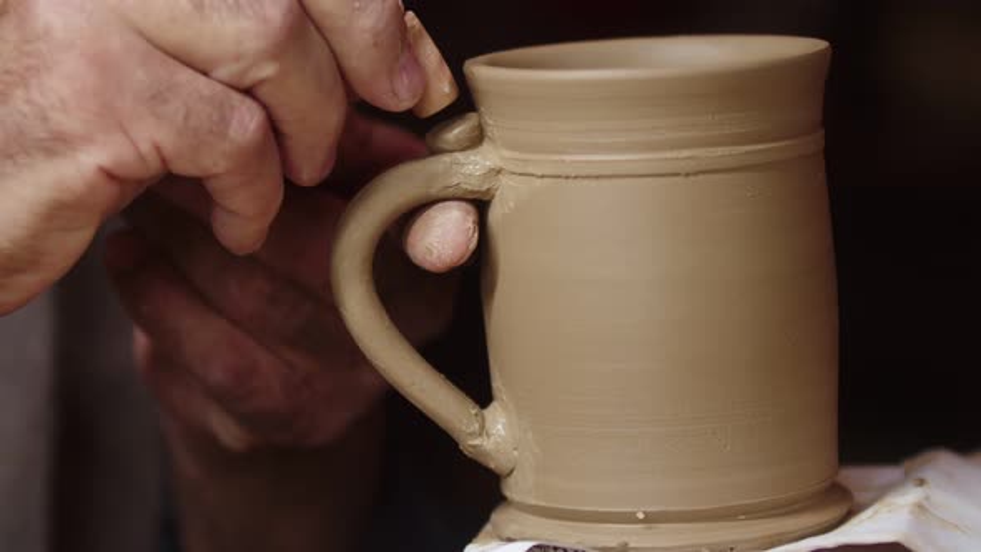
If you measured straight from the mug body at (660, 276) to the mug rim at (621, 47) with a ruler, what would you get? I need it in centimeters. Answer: About 8.8 cm apart.
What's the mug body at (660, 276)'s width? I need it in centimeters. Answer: Around 9.0 cm across.
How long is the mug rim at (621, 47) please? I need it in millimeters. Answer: I'd put the mug rim at (621, 47) at 100 mm.
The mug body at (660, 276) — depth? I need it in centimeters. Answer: Depth: 58.8 cm.
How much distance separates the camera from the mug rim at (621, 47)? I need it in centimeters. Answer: The camera is 64.7 cm from the mug rim at (621, 47).
